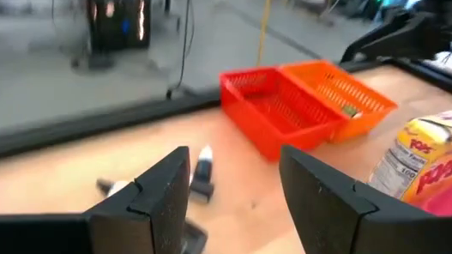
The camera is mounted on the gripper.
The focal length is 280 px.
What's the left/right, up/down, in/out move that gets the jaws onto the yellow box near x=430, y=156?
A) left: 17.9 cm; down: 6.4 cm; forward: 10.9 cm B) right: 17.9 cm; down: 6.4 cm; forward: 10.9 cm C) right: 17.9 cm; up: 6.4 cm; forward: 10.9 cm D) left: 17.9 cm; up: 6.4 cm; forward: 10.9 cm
B
